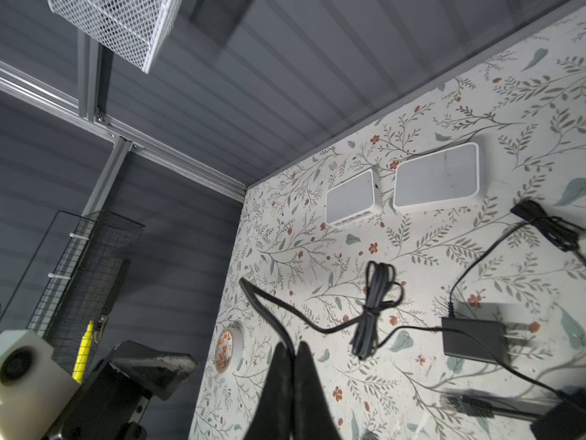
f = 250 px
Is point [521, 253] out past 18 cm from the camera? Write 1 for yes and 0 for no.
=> 1
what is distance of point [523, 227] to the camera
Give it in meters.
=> 0.251 m
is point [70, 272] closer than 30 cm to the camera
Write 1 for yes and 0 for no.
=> 0
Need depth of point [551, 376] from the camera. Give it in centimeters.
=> 20.9 cm
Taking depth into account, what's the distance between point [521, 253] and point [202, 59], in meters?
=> 0.550 m
